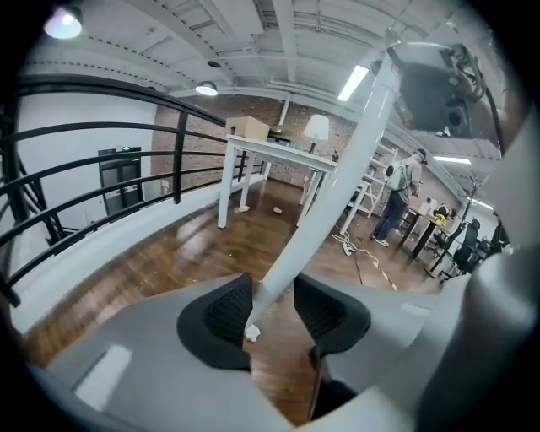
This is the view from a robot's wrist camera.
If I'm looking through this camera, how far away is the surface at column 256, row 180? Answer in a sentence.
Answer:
It's roughly 3.05 m from the lens.
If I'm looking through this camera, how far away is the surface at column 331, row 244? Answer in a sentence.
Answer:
It's roughly 1.34 m from the lens.
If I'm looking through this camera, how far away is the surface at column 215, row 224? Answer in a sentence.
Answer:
It's roughly 1.12 m from the lens.
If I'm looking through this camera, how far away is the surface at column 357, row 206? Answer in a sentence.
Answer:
It's roughly 1.42 m from the lens.
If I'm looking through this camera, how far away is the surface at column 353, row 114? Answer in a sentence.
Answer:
It's roughly 2.63 m from the lens.
